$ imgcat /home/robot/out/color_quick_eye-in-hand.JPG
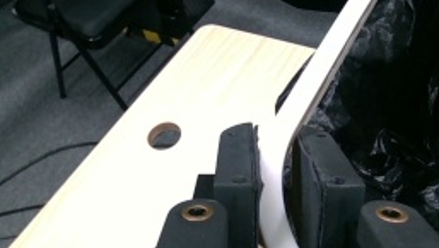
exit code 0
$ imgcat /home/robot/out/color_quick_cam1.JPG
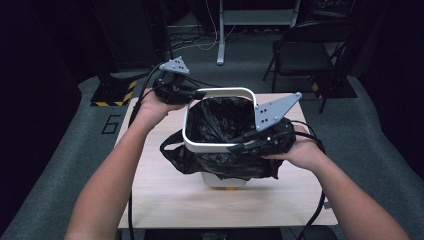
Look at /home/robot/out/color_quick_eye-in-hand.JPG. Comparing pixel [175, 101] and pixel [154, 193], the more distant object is pixel [175, 101].
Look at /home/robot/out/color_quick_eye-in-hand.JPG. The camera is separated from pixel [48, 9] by 105.6cm.
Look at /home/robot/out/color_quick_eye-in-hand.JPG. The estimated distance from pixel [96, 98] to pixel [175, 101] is 105.9cm.
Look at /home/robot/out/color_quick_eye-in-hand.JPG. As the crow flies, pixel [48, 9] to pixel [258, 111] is 79.1cm.
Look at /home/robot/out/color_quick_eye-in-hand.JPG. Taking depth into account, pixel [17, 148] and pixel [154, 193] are 118.6cm apart.
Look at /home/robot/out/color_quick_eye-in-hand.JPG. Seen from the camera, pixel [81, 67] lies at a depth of 168.9cm.
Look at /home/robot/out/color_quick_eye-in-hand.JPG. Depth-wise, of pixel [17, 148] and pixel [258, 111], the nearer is pixel [258, 111].
